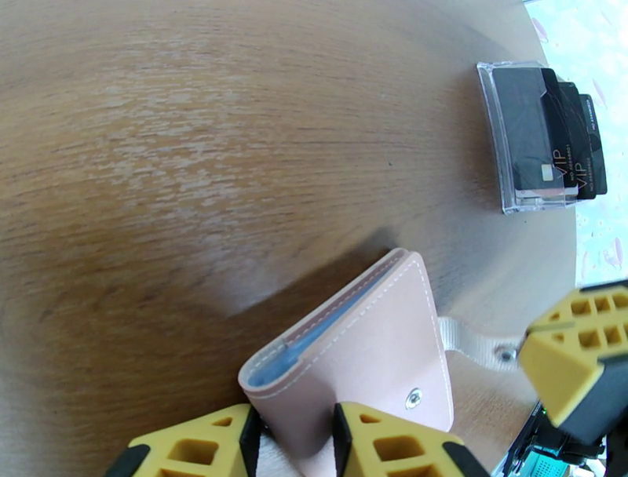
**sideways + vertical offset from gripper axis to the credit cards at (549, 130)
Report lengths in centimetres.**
Right by 15.6 centimetres / up by 8.1 centimetres.

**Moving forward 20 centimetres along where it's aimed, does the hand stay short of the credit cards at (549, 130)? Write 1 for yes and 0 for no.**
0

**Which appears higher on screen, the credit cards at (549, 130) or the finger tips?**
The credit cards at (549, 130).

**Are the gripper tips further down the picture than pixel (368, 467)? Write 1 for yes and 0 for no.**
0.

